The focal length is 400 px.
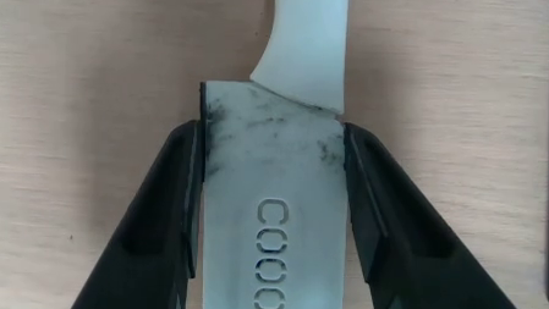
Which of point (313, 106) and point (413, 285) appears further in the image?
point (313, 106)

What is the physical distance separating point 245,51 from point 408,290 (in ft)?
0.335

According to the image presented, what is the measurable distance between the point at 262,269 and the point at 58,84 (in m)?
0.100

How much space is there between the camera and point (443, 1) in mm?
159

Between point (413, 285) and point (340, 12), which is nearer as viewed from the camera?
point (413, 285)

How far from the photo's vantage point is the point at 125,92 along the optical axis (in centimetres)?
14.5

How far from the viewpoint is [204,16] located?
0.149 metres

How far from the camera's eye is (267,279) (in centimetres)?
12.7

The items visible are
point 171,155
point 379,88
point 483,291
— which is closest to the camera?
point 483,291

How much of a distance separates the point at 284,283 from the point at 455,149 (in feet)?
0.276

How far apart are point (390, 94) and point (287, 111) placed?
0.162 feet

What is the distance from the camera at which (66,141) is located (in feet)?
0.466

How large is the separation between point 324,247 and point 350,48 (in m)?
0.076

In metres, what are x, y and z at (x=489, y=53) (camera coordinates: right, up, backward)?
(0.083, 0.040, -0.160)

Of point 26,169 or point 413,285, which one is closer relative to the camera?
point 413,285

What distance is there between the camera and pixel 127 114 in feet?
0.475

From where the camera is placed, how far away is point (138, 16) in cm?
14.7

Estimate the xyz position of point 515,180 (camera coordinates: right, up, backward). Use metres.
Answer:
(0.092, -0.010, -0.160)

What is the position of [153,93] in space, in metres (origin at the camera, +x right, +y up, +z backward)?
(-0.045, 0.023, -0.146)

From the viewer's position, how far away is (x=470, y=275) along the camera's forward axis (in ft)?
0.270

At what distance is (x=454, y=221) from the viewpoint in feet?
0.513

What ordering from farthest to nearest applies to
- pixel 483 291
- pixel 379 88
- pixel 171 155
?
pixel 379 88 → pixel 171 155 → pixel 483 291

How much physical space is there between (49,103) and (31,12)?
0.036 meters
